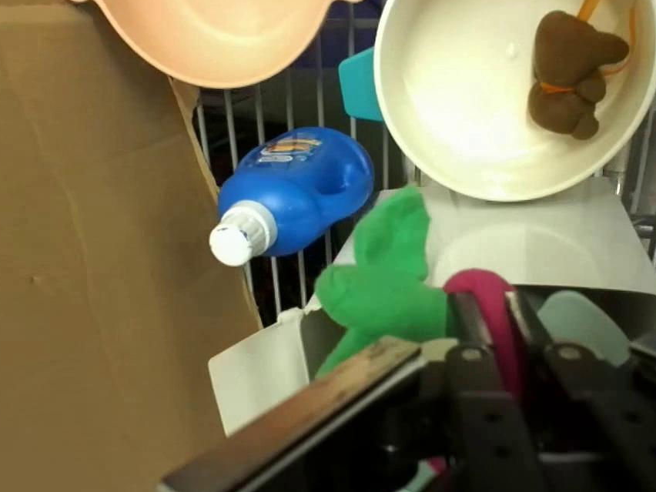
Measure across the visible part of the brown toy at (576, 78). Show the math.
True size ≈ 3.9 cm
Opposite edges: (534, 62), (605, 90)
Apparent size = √((605 - 534)² + (90 - 62)²) = 76 px
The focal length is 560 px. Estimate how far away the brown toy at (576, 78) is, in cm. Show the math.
Depth = focal length · true size / apparent size = 560 · 3.9 / 76 = 28.7 cm
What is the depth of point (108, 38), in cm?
29.3
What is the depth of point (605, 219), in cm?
26.3
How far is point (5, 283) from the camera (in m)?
0.249
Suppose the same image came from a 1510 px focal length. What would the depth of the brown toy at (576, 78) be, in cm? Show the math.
Depth = focal length · true size / apparent size = 1510 · 3.9 / 76 = 77.5 cm
